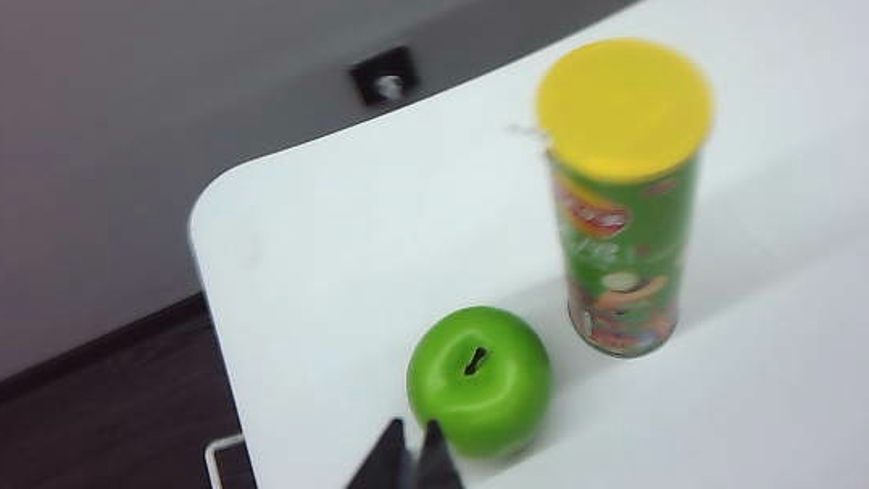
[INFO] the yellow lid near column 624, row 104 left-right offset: Right 0.065 metres
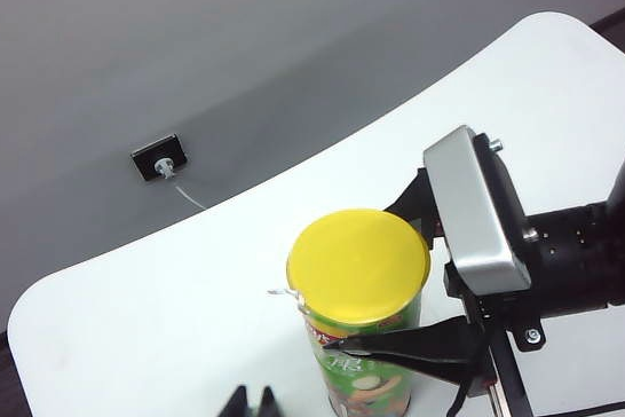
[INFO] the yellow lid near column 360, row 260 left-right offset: Right 0.038 metres
